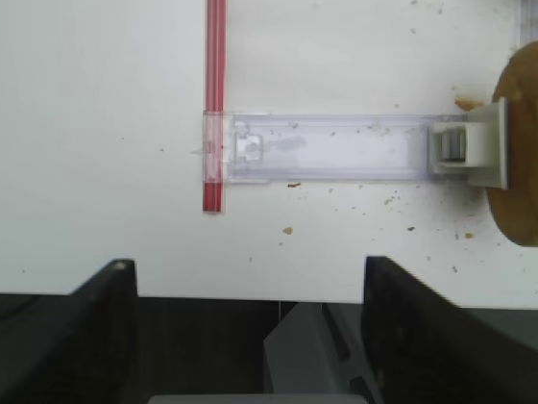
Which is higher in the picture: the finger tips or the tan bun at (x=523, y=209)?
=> The tan bun at (x=523, y=209).
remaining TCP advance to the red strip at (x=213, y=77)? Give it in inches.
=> 6.2 inches.
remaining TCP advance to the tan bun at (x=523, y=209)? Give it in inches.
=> 2.9 inches.
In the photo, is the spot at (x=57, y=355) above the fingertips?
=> No.
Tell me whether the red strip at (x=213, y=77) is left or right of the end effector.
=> Left.
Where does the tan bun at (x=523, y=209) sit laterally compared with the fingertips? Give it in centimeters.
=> Right: 11.2 centimeters.
